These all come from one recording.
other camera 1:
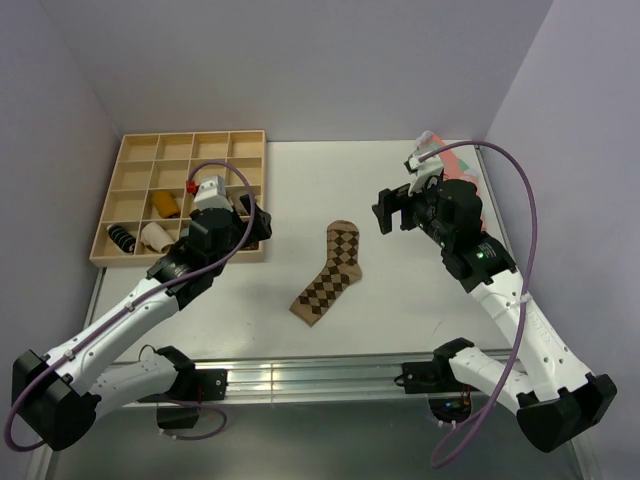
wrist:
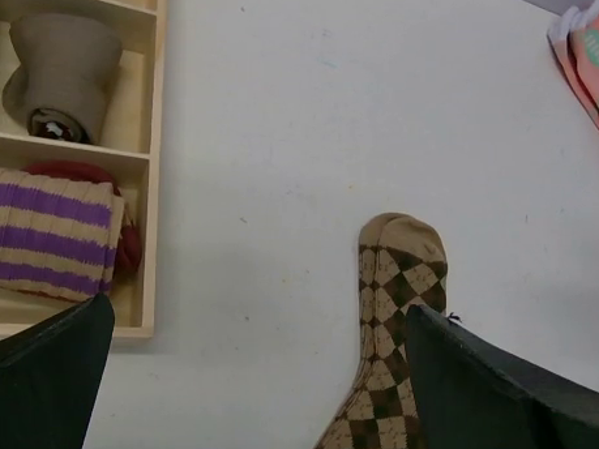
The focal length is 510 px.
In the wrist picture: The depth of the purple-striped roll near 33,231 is 264 millimetres.
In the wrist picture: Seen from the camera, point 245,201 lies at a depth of 398 millimetres.
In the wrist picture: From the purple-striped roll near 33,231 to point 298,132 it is 240 millimetres.
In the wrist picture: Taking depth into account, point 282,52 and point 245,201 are 149 millimetres apart.
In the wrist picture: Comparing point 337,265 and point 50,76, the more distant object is point 337,265.
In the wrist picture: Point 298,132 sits 441 millimetres from the camera.
